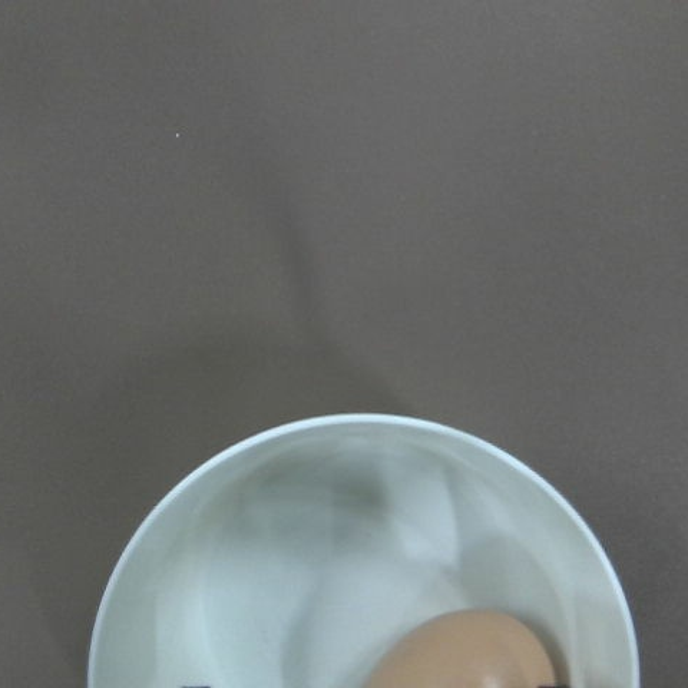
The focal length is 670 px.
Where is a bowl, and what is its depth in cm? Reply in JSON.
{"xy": [227, 575], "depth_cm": 18.7}
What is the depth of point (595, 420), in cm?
18.9
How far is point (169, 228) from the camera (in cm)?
18.7
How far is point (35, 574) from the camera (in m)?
0.191
